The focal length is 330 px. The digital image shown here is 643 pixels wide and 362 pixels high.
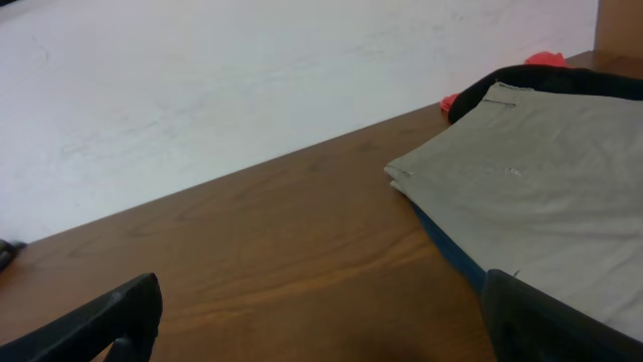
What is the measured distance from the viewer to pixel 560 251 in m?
0.26

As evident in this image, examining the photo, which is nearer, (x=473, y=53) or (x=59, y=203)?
(x=473, y=53)

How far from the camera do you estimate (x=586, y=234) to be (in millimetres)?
264

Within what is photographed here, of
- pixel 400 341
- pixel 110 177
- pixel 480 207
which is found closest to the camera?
pixel 400 341

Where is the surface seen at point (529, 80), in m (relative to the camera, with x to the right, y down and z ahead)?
(0.304, -0.142, 0.465)

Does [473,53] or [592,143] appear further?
[473,53]

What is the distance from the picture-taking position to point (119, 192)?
61.3 centimetres

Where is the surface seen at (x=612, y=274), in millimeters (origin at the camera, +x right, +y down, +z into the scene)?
(211, 68, 232)

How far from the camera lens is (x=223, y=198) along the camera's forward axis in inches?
21.36

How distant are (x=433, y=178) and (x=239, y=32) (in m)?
0.36

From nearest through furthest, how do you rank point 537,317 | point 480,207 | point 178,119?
point 537,317 < point 480,207 < point 178,119

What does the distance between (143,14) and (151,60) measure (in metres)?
0.07

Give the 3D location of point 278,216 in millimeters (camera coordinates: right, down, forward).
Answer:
(-54, 51, 447)

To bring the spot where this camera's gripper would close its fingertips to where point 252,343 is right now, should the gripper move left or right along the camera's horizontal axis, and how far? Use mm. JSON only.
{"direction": "left", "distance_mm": 58}

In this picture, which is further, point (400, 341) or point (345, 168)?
point (345, 168)

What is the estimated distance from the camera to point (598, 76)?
40.3cm

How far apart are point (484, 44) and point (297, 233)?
1.498 feet

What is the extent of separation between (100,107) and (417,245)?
539mm

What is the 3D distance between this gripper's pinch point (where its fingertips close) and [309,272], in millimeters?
253

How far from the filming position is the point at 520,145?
380 mm

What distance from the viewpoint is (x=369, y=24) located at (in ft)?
1.69

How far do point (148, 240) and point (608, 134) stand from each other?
0.61 metres

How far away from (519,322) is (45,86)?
2.215 ft

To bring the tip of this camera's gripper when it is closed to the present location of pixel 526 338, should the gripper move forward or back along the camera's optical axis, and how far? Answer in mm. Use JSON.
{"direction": "back", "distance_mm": 20}

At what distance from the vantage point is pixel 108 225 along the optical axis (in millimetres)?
600

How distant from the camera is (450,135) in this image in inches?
17.47

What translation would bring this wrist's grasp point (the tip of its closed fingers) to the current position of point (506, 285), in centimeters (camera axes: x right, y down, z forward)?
(5.0, -0.7, -1.0)
